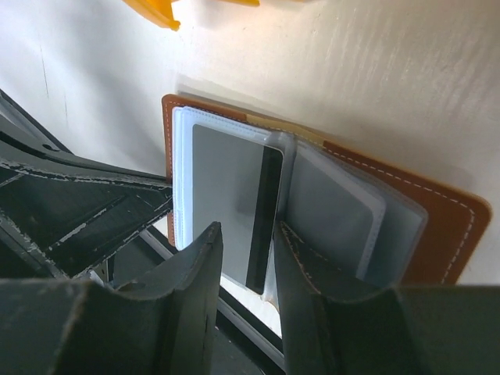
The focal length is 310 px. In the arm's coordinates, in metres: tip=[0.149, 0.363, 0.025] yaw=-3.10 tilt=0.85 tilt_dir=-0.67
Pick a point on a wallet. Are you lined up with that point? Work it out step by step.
Wallet: pixel (245, 171)
Spot straight below the gripper: (254, 224)
Offset right in the picture ≈ -0.004 m
Offset up in the picture ≈ 0.027 m
Picture right, in the arm's axes = (cos(yaw), sin(yaw)) = (cos(-3.10), sin(-3.10)) = (-0.999, -0.042)
Picture up, in the arm's axes = (-sin(yaw), cos(yaw)) = (0.042, -0.999)
Move = offset right × picture right + offset up × picture up = -0.004 × (-0.999, -0.042) + 0.027 × (0.042, -0.999) = (0.005, -0.027) m
Goal = tip + move = (0.149, 0.363) + (0.005, -0.027) = (0.154, 0.336) m
Distance to move = √(0.005² + (-0.027)²) = 0.027 m
Lined up (within 0.02 m)? 0.027 ≥ 0.02, so no
